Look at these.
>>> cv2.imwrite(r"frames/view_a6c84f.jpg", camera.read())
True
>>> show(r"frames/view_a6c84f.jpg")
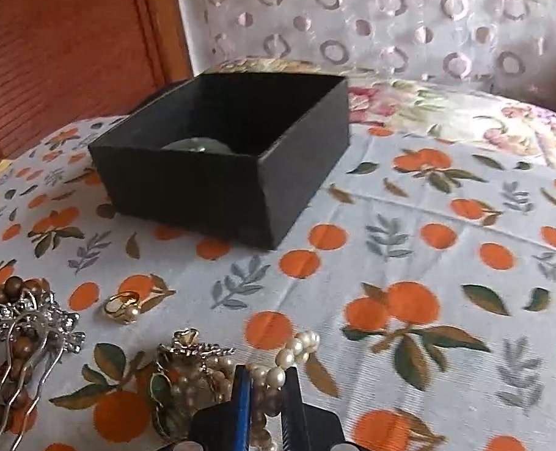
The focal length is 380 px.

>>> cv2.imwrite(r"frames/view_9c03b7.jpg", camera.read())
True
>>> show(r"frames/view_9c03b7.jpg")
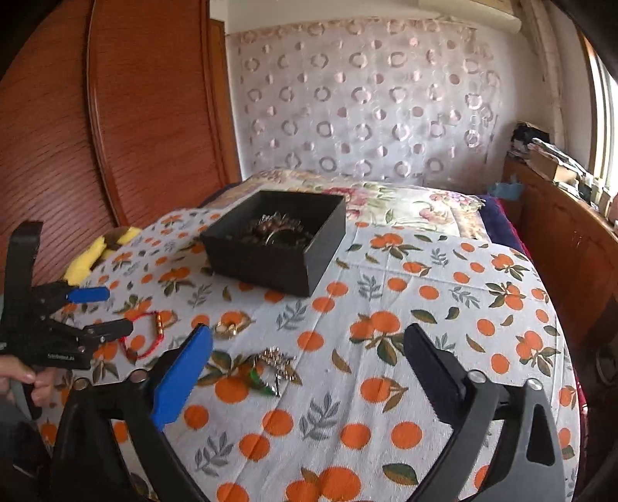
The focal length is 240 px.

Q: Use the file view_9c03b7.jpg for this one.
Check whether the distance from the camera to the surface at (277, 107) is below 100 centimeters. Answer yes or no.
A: no
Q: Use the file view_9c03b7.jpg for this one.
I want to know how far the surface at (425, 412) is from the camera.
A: about 12.7 centimeters
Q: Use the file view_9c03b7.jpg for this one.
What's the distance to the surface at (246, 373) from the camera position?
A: about 16.7 centimeters
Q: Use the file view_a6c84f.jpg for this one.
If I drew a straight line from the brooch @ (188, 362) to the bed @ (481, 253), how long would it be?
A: about 15.9 centimeters
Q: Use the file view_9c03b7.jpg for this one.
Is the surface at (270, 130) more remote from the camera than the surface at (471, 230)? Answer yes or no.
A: yes
